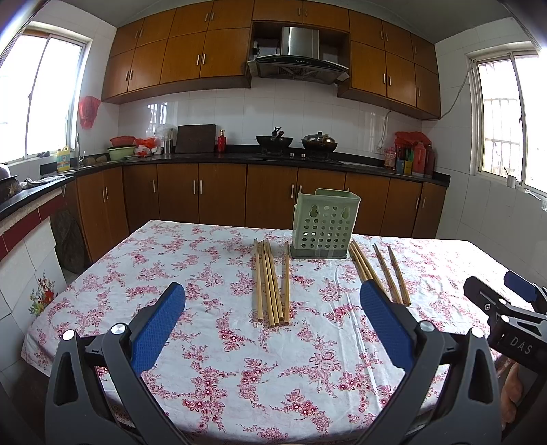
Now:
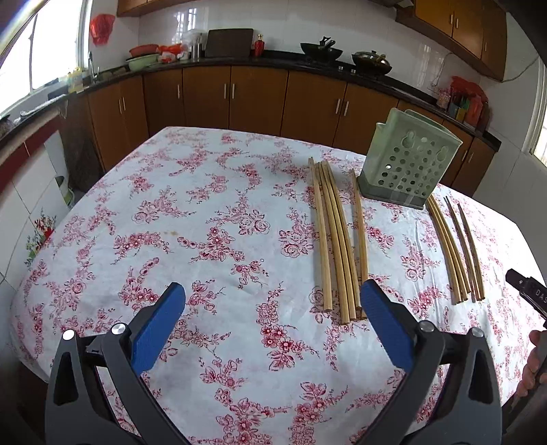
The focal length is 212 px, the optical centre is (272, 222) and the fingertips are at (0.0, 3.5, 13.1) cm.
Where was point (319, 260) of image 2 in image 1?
[255, 297]
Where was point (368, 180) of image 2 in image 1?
[294, 246]
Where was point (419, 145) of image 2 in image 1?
[324, 212]
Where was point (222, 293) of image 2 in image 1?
[195, 315]
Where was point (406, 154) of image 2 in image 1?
[316, 222]
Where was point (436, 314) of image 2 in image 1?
[352, 320]
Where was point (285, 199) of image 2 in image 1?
[236, 266]
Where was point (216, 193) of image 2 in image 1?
[191, 265]
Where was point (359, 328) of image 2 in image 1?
[283, 330]
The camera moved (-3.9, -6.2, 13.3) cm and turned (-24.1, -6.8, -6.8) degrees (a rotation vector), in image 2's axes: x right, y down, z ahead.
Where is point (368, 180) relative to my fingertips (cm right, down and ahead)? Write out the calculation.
Match in image 1: (294, 246)
Lens distortion: too large to triangulate
Depth by eye ≈ 28.5 cm
Right of the camera ≈ 14.0 cm
Down from the camera ≈ -6.2 cm
Offset = (right, down, depth) - fingertips = (14.0, -6.2, 28.5) - (0.0, 3.5, 13.1) = (14.0, -9.7, 15.4) cm
Is that point where the fingertips would close? no
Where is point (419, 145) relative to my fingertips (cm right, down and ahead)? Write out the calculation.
Match in image 1: (324, 212)
Lens distortion: too large to triangulate
Depth by eye ≈ 21.8 cm
Right of the camera ≈ 19.7 cm
Down from the camera ≈ -10.3 cm
Offset = (right, down, depth) - fingertips = (19.7, -10.3, 21.8) - (0.0, 3.5, 13.1) = (19.7, -13.8, 8.7) cm
Is that point where the fingertips would close? no
